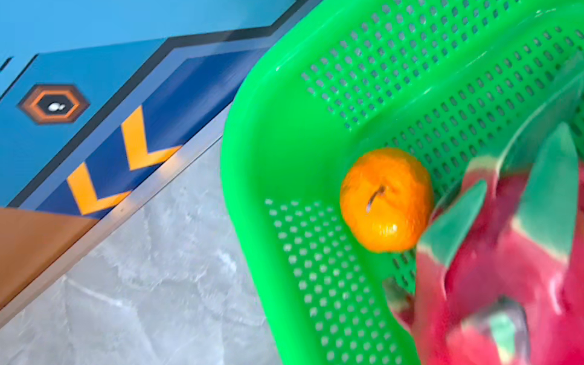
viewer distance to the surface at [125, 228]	425 millimetres
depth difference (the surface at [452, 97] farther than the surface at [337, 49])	38 millimetres
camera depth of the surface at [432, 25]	244 millimetres
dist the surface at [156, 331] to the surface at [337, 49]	291 millimetres
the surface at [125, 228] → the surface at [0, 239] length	133 millimetres
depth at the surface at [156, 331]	382 millimetres
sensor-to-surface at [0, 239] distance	438 millimetres
